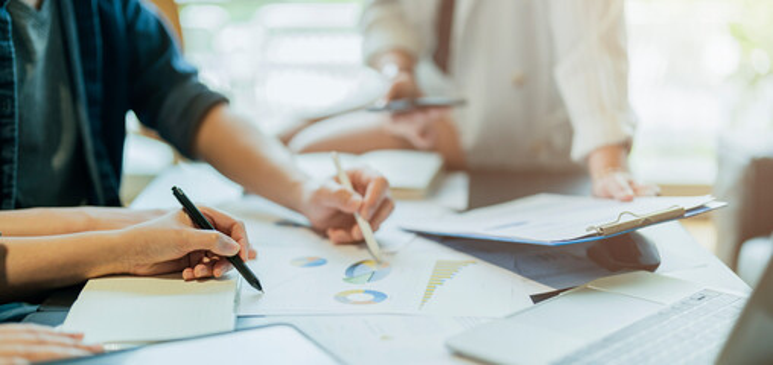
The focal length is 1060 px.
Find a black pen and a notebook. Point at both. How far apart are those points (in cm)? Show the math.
Black pen: at (207, 225), depth ≈ 99.2 cm
Notebook: at (152, 309), depth ≈ 91.1 cm
Gap across the image ≈ 7.6 cm
Depth gap = 99.2 − 91.1 = 8.1 cm
Total distance = √(gap across the image² + depth gap²) = √(7.6² + 8.1²) = 11.1 cm
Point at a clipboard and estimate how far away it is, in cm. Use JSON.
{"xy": [562, 218], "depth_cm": 107.1}
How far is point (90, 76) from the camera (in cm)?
127.8
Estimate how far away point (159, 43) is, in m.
1.335
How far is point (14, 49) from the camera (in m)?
1.130
